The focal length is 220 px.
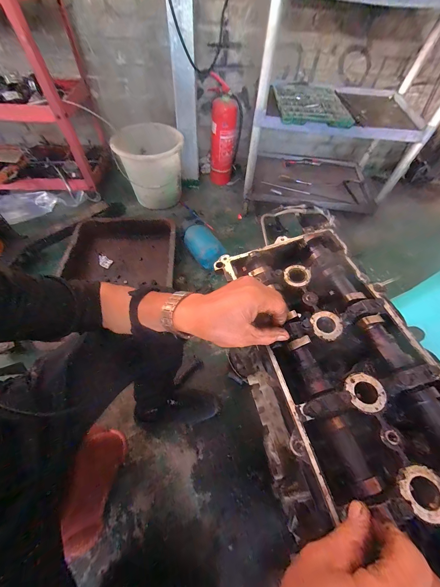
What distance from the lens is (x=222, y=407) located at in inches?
27.55

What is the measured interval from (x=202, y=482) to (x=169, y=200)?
118.1cm

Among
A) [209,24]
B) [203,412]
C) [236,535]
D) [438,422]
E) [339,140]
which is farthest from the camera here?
[339,140]

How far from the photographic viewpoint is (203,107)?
1156mm

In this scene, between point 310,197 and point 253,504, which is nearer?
point 253,504

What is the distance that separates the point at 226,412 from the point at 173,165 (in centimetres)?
102.2

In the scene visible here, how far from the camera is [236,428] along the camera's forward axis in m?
0.658

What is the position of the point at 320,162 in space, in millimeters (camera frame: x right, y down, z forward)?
(585, -767, 1311)

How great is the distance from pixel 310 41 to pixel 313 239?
121.3 centimetres

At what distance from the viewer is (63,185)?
108.7cm

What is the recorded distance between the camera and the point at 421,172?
1.264 meters

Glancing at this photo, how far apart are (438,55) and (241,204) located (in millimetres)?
1067

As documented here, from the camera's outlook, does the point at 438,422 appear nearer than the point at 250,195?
Yes

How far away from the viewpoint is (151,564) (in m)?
0.515

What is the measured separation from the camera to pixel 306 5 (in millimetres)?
881

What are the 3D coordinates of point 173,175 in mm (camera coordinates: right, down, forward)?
(-225, -567, 1080)

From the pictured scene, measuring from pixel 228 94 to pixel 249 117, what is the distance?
8.56 inches

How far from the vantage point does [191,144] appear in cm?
109.1

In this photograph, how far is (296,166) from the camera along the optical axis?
4.194ft

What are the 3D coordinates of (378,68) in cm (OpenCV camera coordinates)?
(75.6, -106.9, 106.9)

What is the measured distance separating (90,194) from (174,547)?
1.360 m

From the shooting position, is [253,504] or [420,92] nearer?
[253,504]

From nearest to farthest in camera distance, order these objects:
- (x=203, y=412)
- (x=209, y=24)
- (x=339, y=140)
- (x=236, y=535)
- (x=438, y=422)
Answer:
1. (x=438, y=422)
2. (x=236, y=535)
3. (x=203, y=412)
4. (x=209, y=24)
5. (x=339, y=140)
